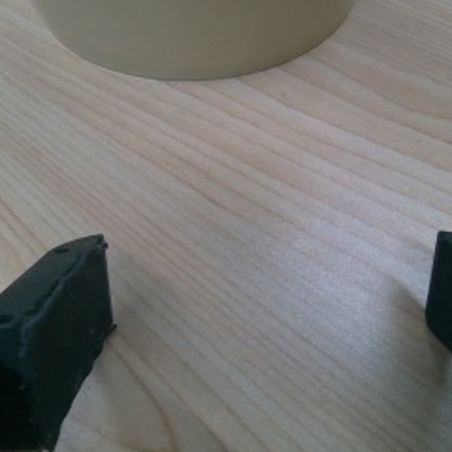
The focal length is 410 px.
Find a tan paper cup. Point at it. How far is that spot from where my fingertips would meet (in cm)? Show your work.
Where the fingertips would meet: at (266, 257), depth ≈ 11.2 cm
Tan paper cup: at (176, 40), depth ≈ 12.8 cm
Forward = object depth − fingertip depth = 12.8 − 11.2 = 1.6 cm
Right of the fingertips ≈ -2.7 cm
Down from the fingertips ≈ -6.7 cm
Total distance = √(forward² + right² + down²) = √(1.6² + (-2.7)² + (-6.7)²) = 7.4 cm
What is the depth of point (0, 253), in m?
0.11
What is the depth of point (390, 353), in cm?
9.8
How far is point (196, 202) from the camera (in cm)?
11.8
